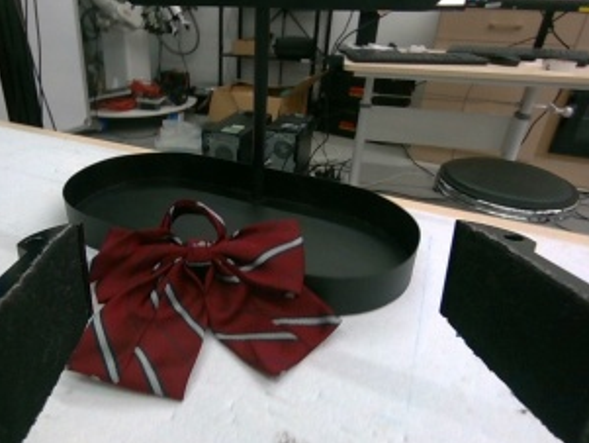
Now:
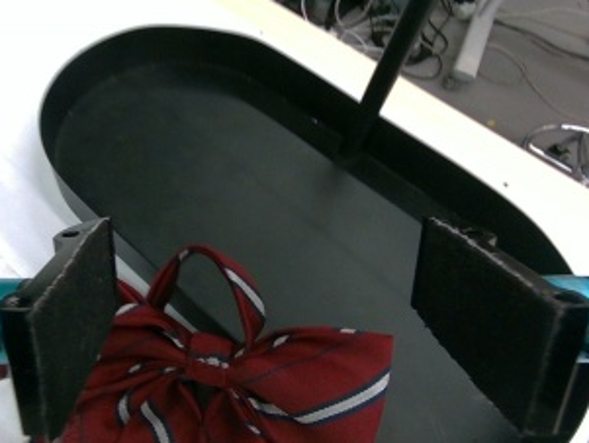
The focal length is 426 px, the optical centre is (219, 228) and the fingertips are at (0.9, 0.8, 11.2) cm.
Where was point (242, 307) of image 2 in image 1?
[215, 222]
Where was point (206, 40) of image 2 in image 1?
[153, 161]
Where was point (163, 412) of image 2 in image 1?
[179, 290]
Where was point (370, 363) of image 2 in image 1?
[290, 232]
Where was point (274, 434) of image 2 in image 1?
[246, 274]
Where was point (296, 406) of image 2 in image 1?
[254, 255]
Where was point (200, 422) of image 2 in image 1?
[203, 290]
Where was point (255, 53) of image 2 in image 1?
[186, 161]
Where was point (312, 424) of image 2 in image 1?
[265, 261]
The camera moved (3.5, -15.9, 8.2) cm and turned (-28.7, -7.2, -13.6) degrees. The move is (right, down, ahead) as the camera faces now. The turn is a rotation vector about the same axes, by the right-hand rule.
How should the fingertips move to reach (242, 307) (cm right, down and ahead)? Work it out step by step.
In image 1: (215, 222)
Lens distortion: small
Corrected for the turn = (215, 222) rotated by (28.7, 7.2, 13.6) degrees = (303, -6)
Shift in y = -6 - 307 = -313 px
Pixels from centre = -6 - 228 = -234 px
Depth = (focal length · move down - pixels from centre · move ahead) / shift = (426 · (-15.9) - (-234) · 8.2) / (-313) = (-6773.4 - (-1918.8)) / (-313) = -4854.6 / (-313) = 15.5 cm
Right of the camera = (x - centre x) · depth / focal length = (242 - 219) · 15.5 / 426 = 0.8 cm
Down from the camera = (y - centre y) · depth / focal length = (307 - 228) · 15.5 / 426 = 2.9 cm
From the fingertips = (right, down, depth) - fingertips = (0.8, 2.9, 15.5) - (0.9, 0.8, 11.2) = (-0.1, 2.1, 4.3) cm
Is that point where the fingertips would close? no
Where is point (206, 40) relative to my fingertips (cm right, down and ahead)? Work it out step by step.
In image 1: (153, 161)
Lens distortion: small
Corrected for the turn = (153, 161) rotated by (28.7, 7.2, 13.6) degrees = (250, -108)
Shift in y = -108 - 40 = -148 px
Pixels from centre = -108 - 228 = -336 px
Depth = (focal length · move down - pixels from centre · move ahead) / shift = (426 · (-15.9) - (-336) · 8.2) / (-148) = (-6773.4 - (-2755.2)) / (-148) = -4018.2 / (-148) = 27.1 cm
Right of the camera = (x - centre x) · depth / focal length = (206 - 219) · 27.1 / 426 = -0.8 cm
Down from the camera = (y - centre y) · depth / focal length = (40 - 228) · 27.1 / 426 = -12.0 cm
From the fingertips = (right, down, depth) - fingertips = (-0.8, -12.0, 27.1) - (0.9, 0.8, 11.2) = (-1.7, -12.8, 15.9) cm
Is that point where the fingertips would close? no
